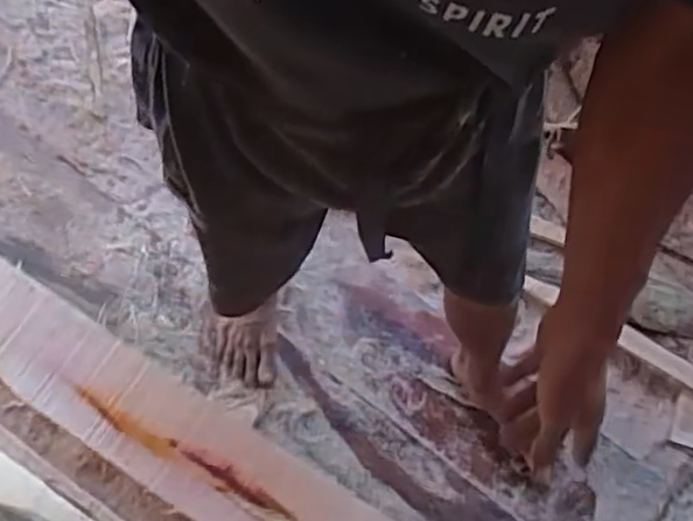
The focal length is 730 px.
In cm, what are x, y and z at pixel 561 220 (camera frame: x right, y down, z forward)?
(40.2, -7.5, 133.3)

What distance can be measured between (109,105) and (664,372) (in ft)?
3.677

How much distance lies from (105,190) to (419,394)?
2.213 ft

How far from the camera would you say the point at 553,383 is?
0.518 metres

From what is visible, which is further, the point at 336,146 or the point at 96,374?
the point at 96,374

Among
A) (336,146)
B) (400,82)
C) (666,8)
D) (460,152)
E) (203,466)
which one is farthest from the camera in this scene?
(203,466)

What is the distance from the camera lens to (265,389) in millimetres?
1226

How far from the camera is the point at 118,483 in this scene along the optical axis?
4.326 feet

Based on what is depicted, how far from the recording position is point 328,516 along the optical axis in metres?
0.655

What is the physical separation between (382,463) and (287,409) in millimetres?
180

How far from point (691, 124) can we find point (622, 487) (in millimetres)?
965

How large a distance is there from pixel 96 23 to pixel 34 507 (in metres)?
0.908

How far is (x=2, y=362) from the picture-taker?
688 millimetres

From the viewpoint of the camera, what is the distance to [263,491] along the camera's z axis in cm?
65.3

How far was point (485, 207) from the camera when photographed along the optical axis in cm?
66.5

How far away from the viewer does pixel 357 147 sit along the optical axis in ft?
1.747

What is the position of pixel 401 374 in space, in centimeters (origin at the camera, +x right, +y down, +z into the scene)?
(9.7, 19.7, 125.8)

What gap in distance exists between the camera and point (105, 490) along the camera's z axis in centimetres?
130.9

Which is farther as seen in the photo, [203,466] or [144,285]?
[144,285]

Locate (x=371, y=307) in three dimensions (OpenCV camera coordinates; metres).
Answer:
(0.046, 0.084, 1.298)

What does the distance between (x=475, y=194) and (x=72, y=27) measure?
3.702 ft

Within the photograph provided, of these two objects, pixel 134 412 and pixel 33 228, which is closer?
pixel 134 412

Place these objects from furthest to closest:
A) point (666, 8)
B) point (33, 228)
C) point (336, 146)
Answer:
point (33, 228) → point (336, 146) → point (666, 8)
